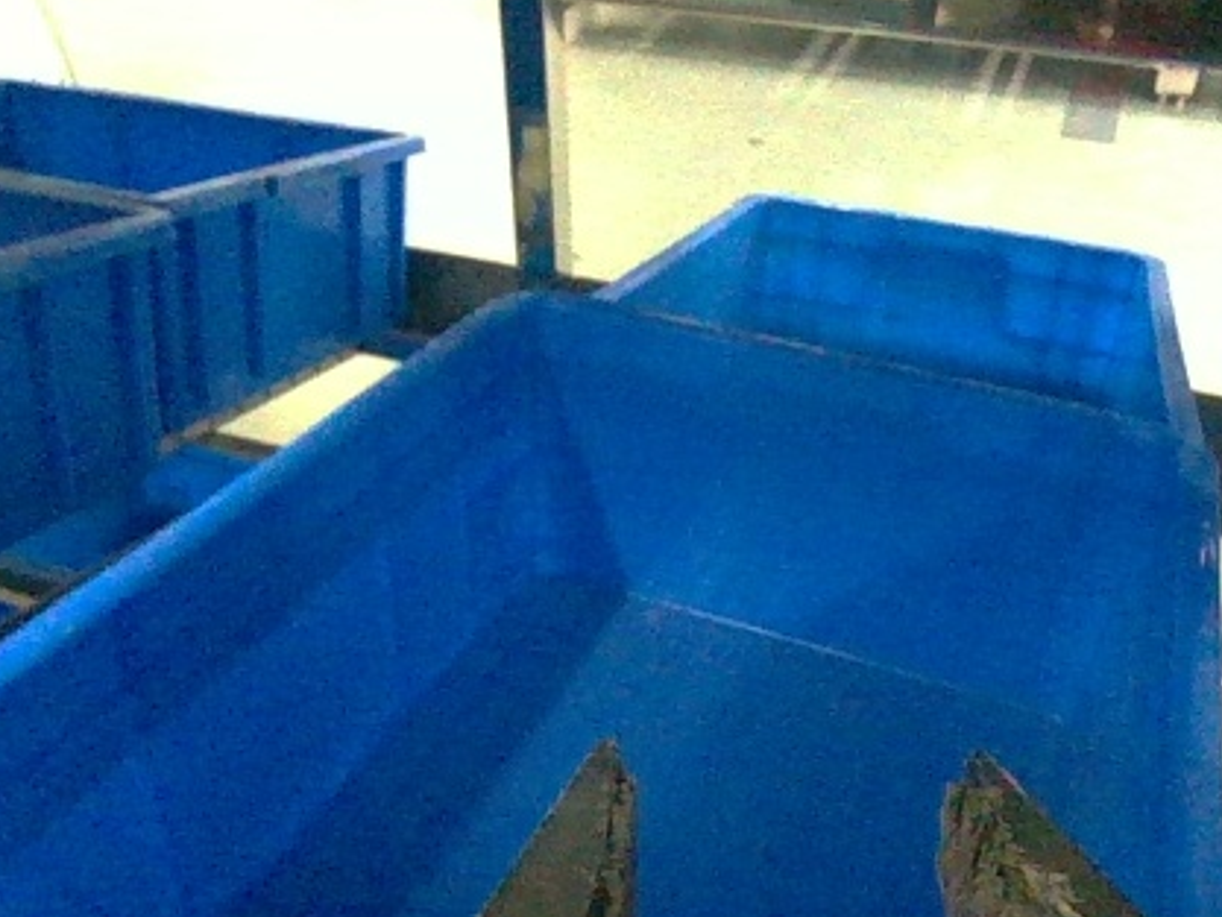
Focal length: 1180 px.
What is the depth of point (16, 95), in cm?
111.4
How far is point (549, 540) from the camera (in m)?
0.629
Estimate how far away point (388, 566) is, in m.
0.491
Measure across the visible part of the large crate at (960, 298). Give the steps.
Physical span ≈ 32.5 cm
Edges: (694, 234), (1178, 351)
Span in pixels = √((1178 − 694)² + (351 − 234)²) = 498 px
